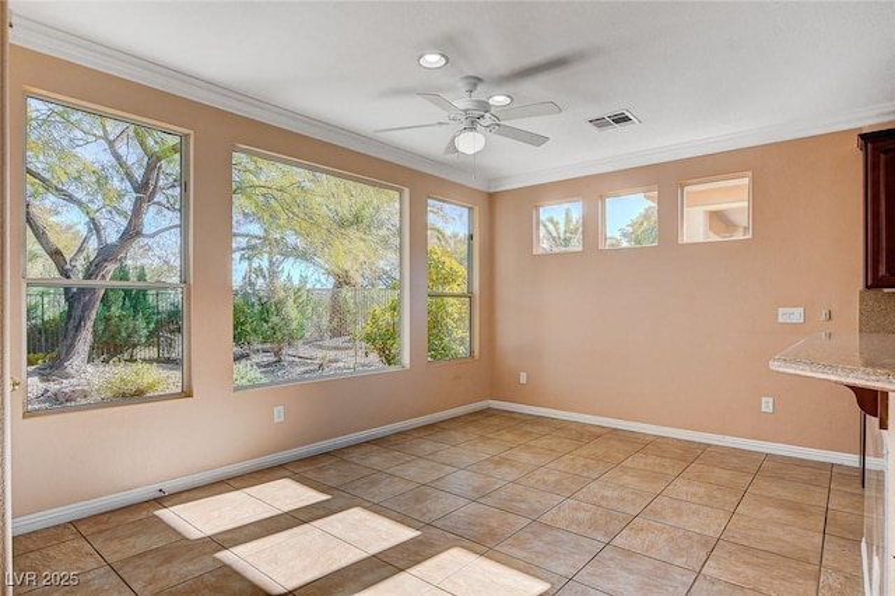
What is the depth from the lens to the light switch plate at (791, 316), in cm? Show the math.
Edges: (777, 315), (805, 315)
True size across the view ~ 23.0 cm
Size in pixels = 805 - 777 = 28 px
Focal length ~ 490 px
Depth = focal length * true size / size in pixels = 490 * 23.0 / 28 = 402.5 cm
